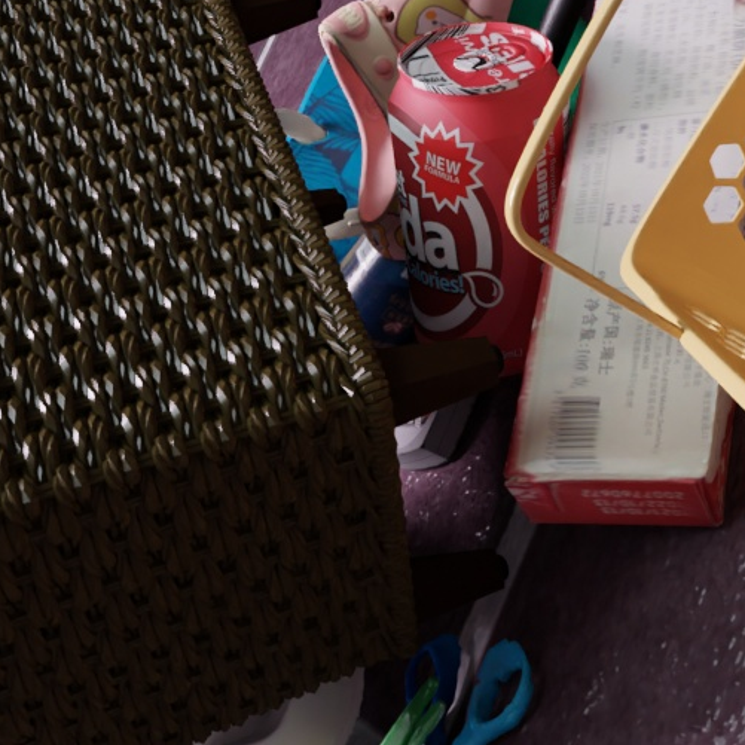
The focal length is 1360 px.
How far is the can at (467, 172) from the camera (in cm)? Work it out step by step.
Edge pixels: (507, 22), (507, 375)
True size ≈ 15.3 cm
Size in the image = 375 - 22 = 353 px
Distance = focal length · true size / size in the image = 1360 · 15.3 / 353 = 58.9 cm
